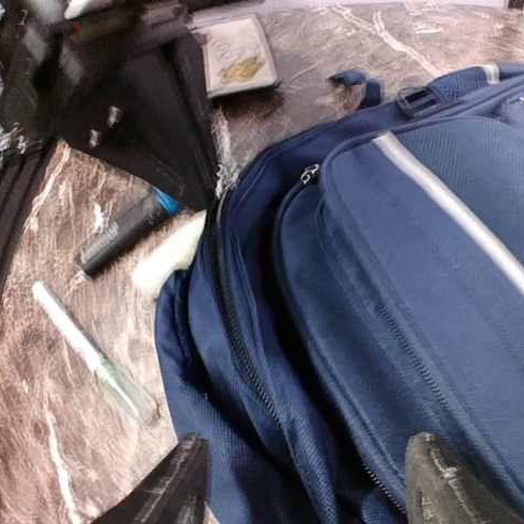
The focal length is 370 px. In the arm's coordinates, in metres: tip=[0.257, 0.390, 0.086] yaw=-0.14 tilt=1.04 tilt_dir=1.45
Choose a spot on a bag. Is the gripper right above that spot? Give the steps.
Bag: at (425, 264)
Going straight down, the gripper lands at: (311, 457)
Gap right in the image ≈ 0.044 m
Gap up in the image ≈ 0.069 m
Image right, in the arm's axes = (cos(yaw), sin(yaw)) = (cos(-0.14), sin(-0.14)) = (0.990, -0.140)
Image up, in the arm's axes = (-sin(yaw), cos(yaw)) = (0.140, 0.990)
Move = gap right × image right + gap up × image up = 0.044 × (0.990, -0.140) + 0.069 × (0.140, 0.990) = (0.053, 0.062) m
New position = tip + move = (0.257, 0.390) + (0.053, 0.062) = (0.310, 0.452) m
Distance to move = √(0.053² + 0.062²) = 0.082 m
Lined up (within 0.02 m)? 0.082 ≥ 0.02, so no
